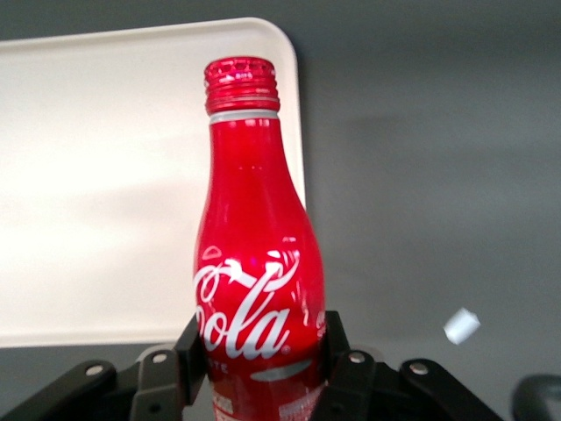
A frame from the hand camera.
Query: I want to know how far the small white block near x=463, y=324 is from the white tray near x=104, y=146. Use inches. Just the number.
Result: 14.3
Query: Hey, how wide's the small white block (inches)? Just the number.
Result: 1.3
